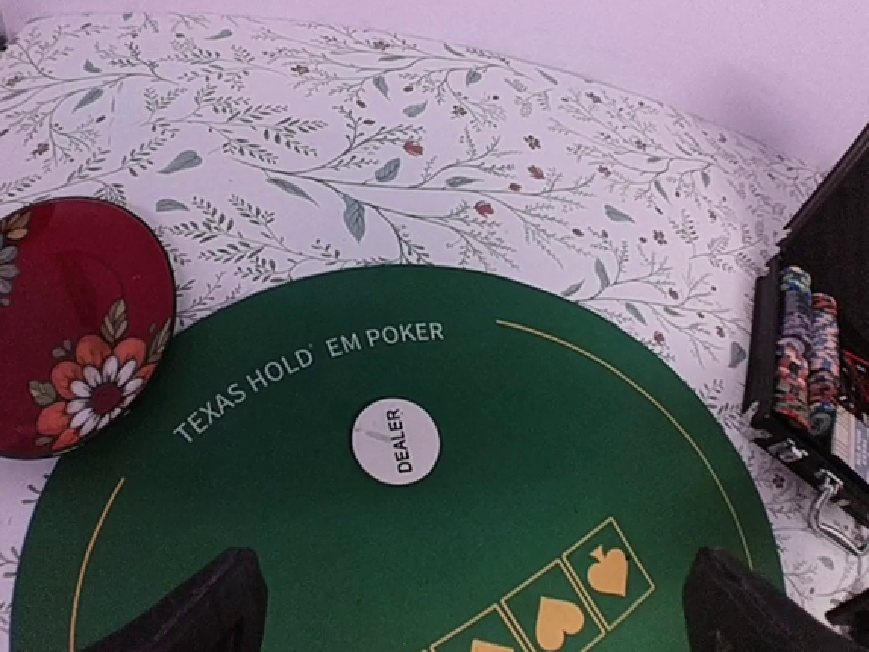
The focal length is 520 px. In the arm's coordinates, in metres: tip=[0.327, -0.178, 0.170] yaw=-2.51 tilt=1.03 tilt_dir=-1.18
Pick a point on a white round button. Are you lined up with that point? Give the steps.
White round button: pixel (395, 435)
Spot straight below the gripper: (354, 589)
Offset right in the picture ≈ 0.017 m
Offset up in the picture ≈ 0.082 m
Picture right, in the arm's axes = (cos(yaw), sin(yaw)) = (cos(-2.51), sin(-2.51)) = (-0.807, -0.590)
Picture up, in the arm's axes = (-sin(yaw), cos(yaw)) = (0.590, -0.807)
Move = offset right × picture right + offset up × picture up = 0.017 × (-0.807, -0.590) + 0.082 × (0.590, -0.807) = (0.035, -0.076) m
Goal = tip + move = (0.327, -0.178) + (0.035, -0.076) = (0.362, -0.254) m
Distance to move = √(0.035² + (-0.076)²) = 0.084 m
Lined up (within 0.02 m)? 0.084 ≥ 0.02, so no
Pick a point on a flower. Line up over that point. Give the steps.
Flower: pixel (102, 381)
Spot straight below the gripper: (354, 589)
Offset right in the picture ≈ -0.143 m
Offset up in the picture ≈ 0.082 m
Picture right, in the arm's axes = (cos(yaw), sin(yaw)) = (cos(-2.51), sin(-2.51)) = (-0.807, -0.590)
Picture up, in the arm's axes = (-sin(yaw), cos(yaw)) = (0.590, -0.807)
Move = offset right × picture right + offset up × picture up = -0.143 × (-0.807, -0.590) + 0.082 × (0.590, -0.807) = (0.164, 0.018) m
Goal = tip + move = (0.327, -0.178) + (0.164, 0.018) = (0.491, -0.160) m
Distance to move = √(0.164² + 0.018²) = 0.165 m
Lined up before moving (within 0.02 m)? 0.165 ≥ 0.02, so no
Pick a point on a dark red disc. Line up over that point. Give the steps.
Dark red disc: pixel (81, 272)
Spot straight below the gripper: (354, 589)
Offset right in the picture ≈ -0.180 m
Offset up in the picture ≈ 0.142 m
Picture right, in the arm's axes = (cos(yaw), sin(yaw)) = (cos(-2.51), sin(-2.51)) = (-0.807, -0.590)
Picture up, in the arm's axes = (-sin(yaw), cos(yaw)) = (0.590, -0.807)
Move = offset right × picture right + offset up × picture up = -0.180 × (-0.807, -0.590) + 0.142 × (0.590, -0.807) = (0.229, -0.008) m
Goal = tip + move = (0.327, -0.178) + (0.229, -0.008) = (0.556, -0.186) m
Distance to move = √(0.229² + (-0.008)²) = 0.229 m
Lined up before moving (within 0.02 m)? 0.229 ≥ 0.02, so no
